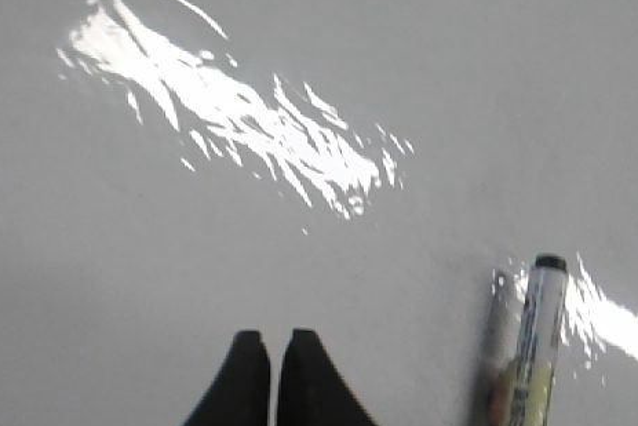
<question>Moving the marker at (535, 364) the greatest distance sideways to touch a side border, which border, right or left, would it touch?</question>
<answer>left</answer>
<question>To put the marker at (535, 364) dead centre, is aiming the camera a bit more to the left the correct fix?</question>
<answer>no</answer>
